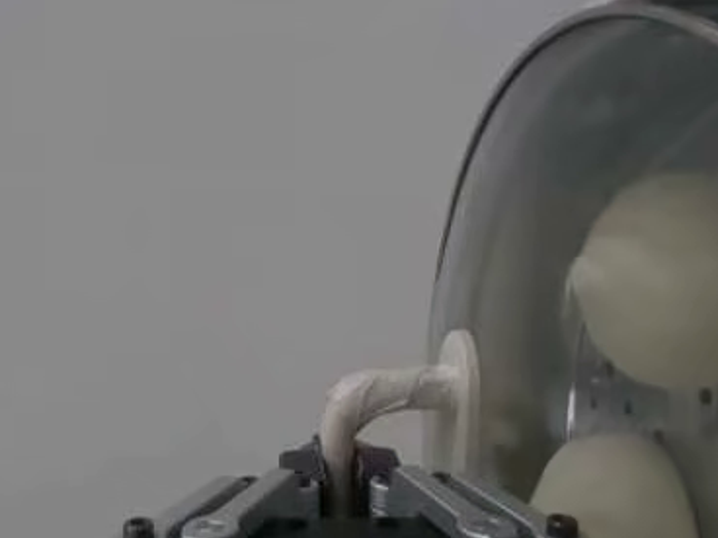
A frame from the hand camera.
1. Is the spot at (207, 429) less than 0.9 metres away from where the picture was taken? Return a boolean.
true
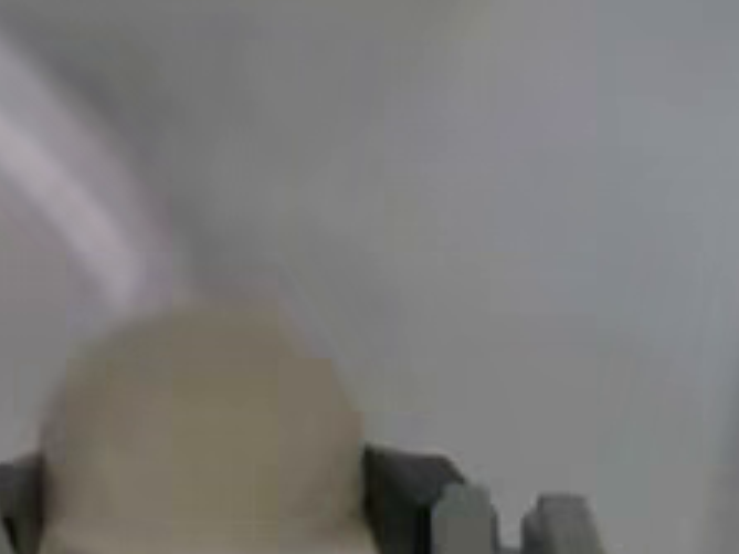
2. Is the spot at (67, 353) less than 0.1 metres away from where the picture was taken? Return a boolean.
false
